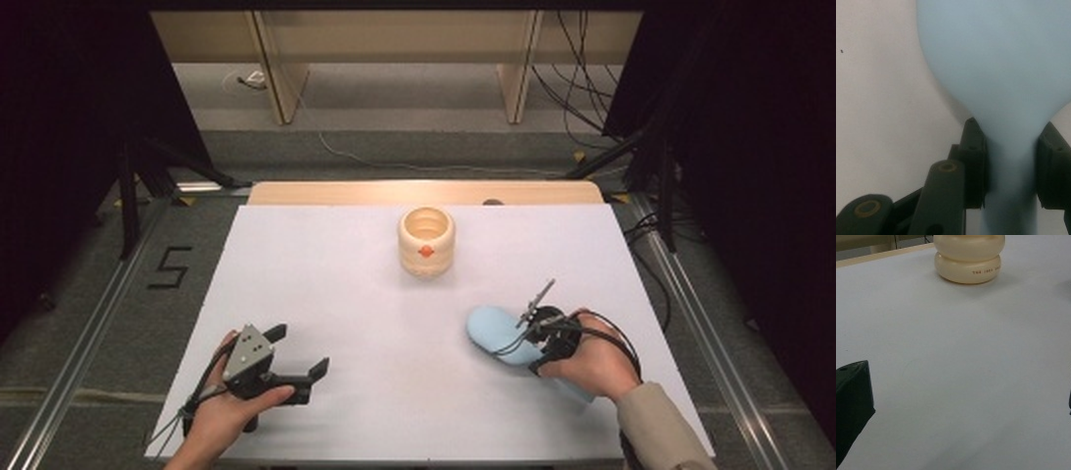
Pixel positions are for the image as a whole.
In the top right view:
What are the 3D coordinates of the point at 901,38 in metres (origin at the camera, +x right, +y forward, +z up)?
(-0.027, 0.116, 0.041)

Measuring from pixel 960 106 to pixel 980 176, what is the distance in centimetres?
5.1

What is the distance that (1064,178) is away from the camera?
68 millimetres

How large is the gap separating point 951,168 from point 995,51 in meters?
0.042

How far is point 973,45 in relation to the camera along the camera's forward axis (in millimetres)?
74

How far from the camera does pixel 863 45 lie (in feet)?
0.391

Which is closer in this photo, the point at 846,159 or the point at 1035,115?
the point at 1035,115

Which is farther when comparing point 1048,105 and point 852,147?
point 852,147

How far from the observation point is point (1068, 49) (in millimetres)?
70

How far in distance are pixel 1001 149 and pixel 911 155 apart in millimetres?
61

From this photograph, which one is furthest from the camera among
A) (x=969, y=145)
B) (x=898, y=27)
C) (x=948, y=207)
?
(x=898, y=27)

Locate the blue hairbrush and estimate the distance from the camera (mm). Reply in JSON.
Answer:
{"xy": [1019, 63], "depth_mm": 72}

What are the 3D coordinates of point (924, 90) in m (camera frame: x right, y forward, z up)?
(-0.015, 0.117, 0.014)

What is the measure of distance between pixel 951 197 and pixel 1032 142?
0.041 meters

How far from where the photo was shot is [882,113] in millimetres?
123

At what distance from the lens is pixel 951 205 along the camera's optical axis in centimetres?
5.4

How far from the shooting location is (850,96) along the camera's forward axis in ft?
0.408

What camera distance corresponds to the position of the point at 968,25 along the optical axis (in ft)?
0.234
